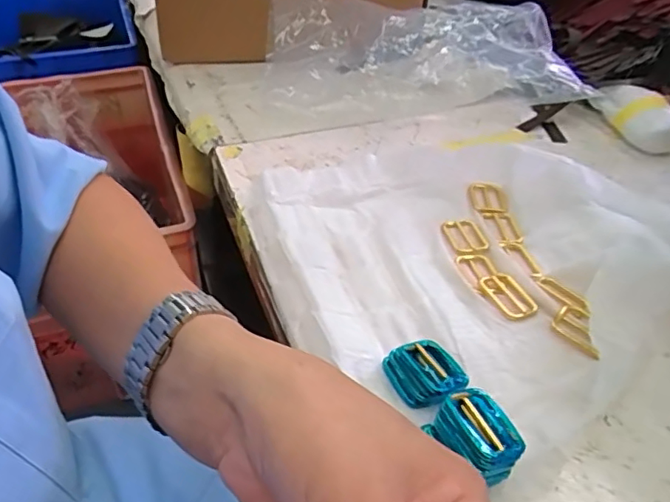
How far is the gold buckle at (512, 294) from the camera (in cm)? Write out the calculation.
Edges: (485, 276), (528, 318)
True size: about 4.7 cm
Size in pixels = sqrt((528 - 485)^2 + (318 - 276)^2) = 60 px
Focal length: about 560 px
Distance from the camera = focal length * true size / size in pixels = 560 * 4.7 / 60 = 43.9 cm
